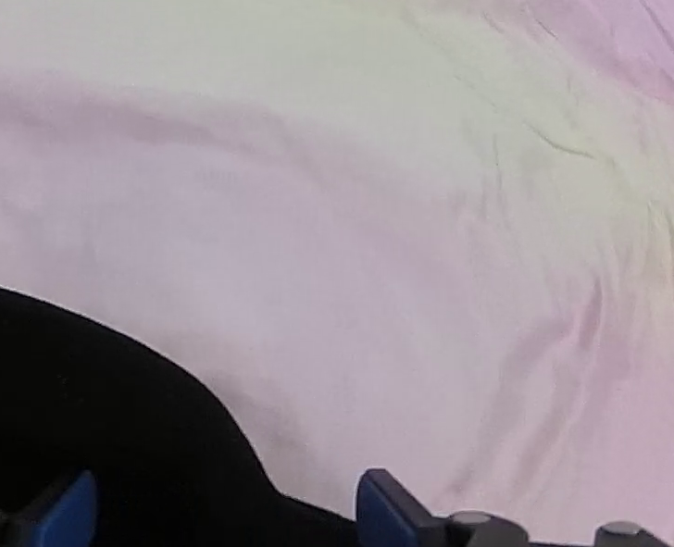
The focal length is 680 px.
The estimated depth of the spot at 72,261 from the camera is 9 in.
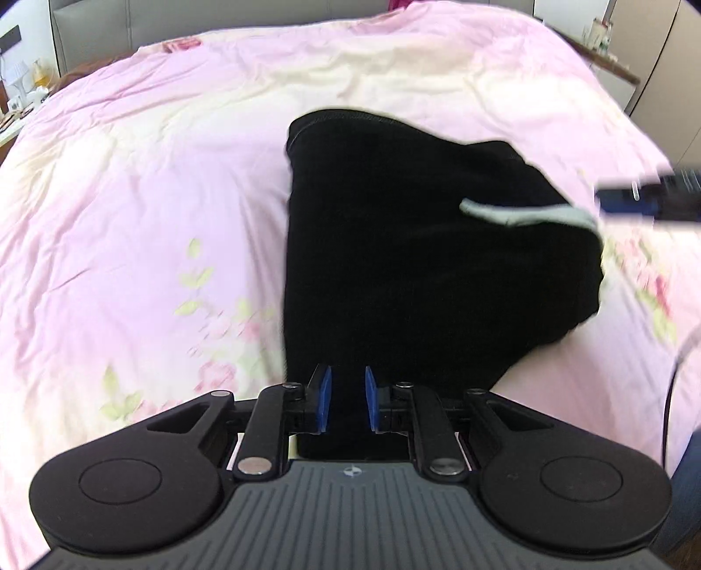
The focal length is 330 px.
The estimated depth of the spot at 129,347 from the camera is 10 in.
